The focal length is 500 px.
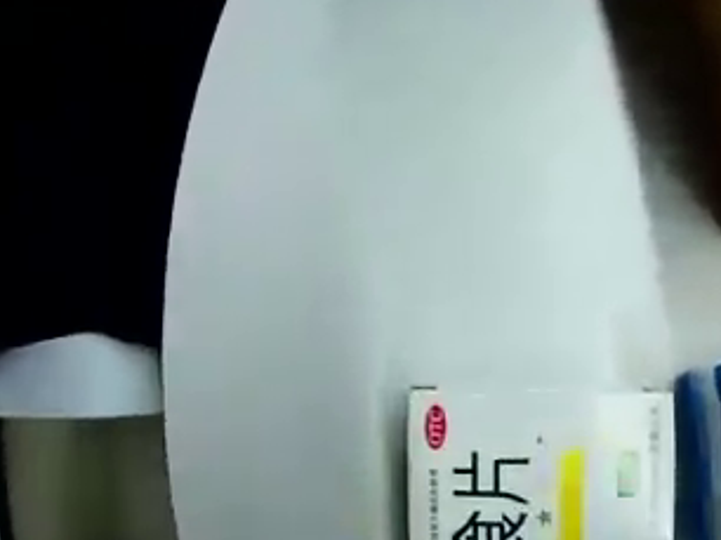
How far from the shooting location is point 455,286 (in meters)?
0.15

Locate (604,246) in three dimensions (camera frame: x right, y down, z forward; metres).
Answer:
(0.075, -0.009, 0.143)

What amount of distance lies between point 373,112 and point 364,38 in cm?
4.1

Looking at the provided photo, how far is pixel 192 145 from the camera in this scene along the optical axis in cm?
19.2

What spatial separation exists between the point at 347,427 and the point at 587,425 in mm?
72

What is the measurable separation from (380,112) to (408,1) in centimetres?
6.4

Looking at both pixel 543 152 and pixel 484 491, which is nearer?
pixel 484 491

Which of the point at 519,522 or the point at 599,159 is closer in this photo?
the point at 519,522

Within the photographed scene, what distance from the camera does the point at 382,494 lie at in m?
0.13

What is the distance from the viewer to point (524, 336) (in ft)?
0.46

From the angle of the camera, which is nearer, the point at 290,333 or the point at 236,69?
the point at 290,333

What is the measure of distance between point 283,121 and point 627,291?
0.450 ft

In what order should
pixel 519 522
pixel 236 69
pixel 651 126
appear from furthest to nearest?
pixel 236 69 > pixel 651 126 > pixel 519 522

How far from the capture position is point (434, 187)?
161 millimetres

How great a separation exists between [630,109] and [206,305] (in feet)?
0.54

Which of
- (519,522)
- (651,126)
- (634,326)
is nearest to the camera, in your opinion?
(519,522)

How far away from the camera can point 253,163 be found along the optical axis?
181mm

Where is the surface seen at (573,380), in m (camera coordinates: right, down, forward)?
(0.061, 0.032, 0.131)

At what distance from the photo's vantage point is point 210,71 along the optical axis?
205 millimetres

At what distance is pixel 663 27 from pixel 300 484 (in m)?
0.23

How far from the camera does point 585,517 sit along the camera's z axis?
90 millimetres

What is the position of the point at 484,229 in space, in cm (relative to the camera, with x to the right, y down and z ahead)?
(3.8, -1.3, 15.3)

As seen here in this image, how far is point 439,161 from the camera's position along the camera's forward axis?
164 millimetres
